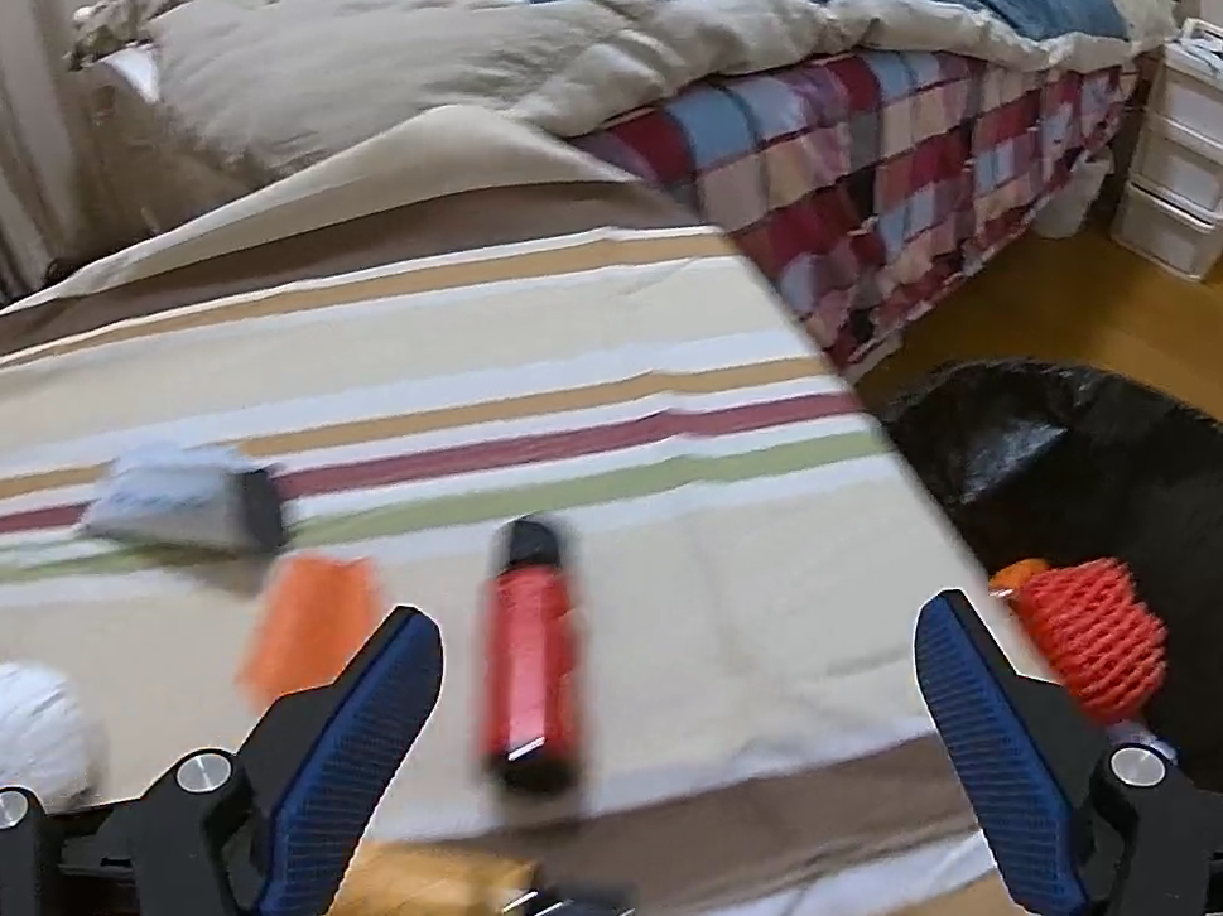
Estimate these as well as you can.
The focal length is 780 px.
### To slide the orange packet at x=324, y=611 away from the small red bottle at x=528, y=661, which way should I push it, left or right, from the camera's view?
left

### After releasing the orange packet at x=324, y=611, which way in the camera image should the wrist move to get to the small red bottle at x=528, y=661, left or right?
right

